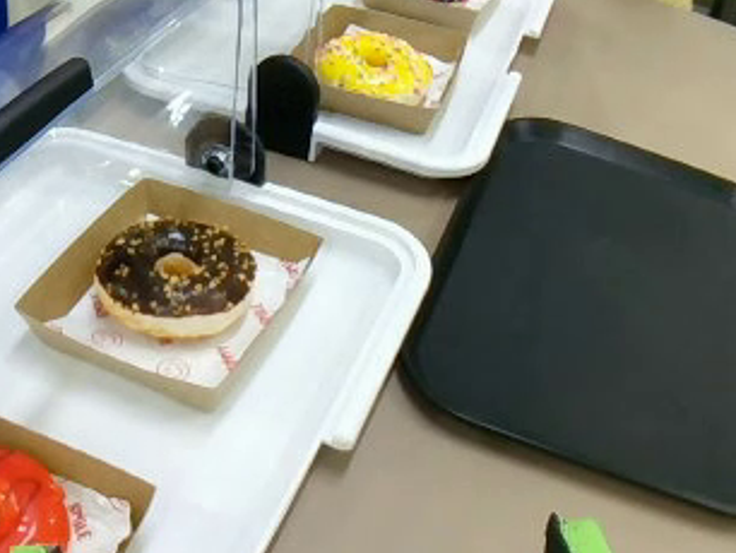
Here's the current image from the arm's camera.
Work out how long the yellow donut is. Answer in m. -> around 0.10 m
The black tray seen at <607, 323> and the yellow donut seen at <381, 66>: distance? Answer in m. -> around 0.28 m
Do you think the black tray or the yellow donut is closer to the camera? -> the black tray
